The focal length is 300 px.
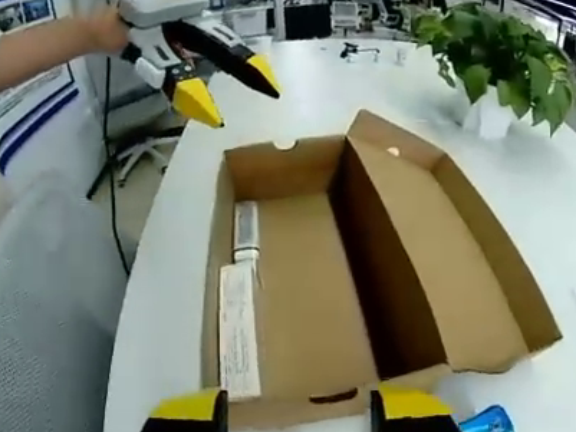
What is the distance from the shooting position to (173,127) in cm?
225.0

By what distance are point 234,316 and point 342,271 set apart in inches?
5.53

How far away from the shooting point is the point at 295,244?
34.9cm

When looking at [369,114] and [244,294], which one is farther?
[369,114]

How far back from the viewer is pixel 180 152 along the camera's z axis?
55.8 cm

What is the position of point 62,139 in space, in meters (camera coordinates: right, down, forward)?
(-1.421, -0.541, 1.489)

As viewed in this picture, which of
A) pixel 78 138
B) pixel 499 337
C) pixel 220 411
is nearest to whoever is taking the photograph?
pixel 220 411

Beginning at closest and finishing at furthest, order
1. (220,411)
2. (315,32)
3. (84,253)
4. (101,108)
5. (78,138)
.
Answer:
(220,411)
(84,253)
(78,138)
(101,108)
(315,32)

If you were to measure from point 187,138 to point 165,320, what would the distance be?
0.43 meters

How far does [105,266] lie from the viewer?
0.33 meters

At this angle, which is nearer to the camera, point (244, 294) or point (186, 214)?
point (244, 294)

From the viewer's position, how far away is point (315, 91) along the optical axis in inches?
29.51

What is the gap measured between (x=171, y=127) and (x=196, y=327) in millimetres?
2294

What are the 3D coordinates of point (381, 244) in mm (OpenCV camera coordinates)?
(86, 25, 270)

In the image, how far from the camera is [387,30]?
4709 mm

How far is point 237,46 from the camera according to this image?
264 mm

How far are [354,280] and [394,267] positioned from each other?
0.232 ft

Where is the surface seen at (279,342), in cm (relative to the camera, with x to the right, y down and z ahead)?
(-0.9, 11.6, 26.1)

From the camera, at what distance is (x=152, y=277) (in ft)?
1.09

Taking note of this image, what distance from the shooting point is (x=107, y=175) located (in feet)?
6.70

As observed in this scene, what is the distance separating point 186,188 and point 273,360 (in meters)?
0.31

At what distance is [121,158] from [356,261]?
2.25 m

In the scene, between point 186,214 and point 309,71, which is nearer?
point 186,214
